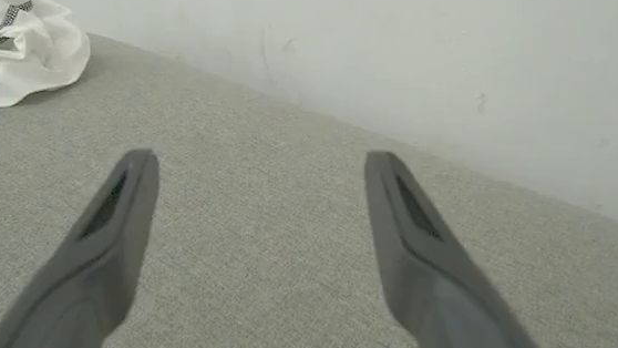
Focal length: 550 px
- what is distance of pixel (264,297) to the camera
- Around 28.1 centimeters.
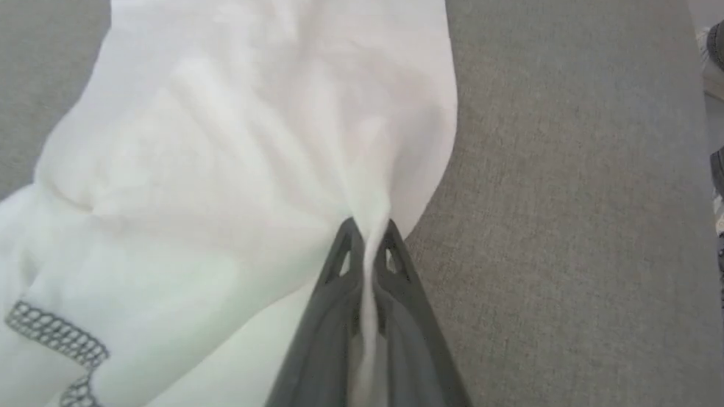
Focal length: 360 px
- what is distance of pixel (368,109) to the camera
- Around 15.0 centimeters.
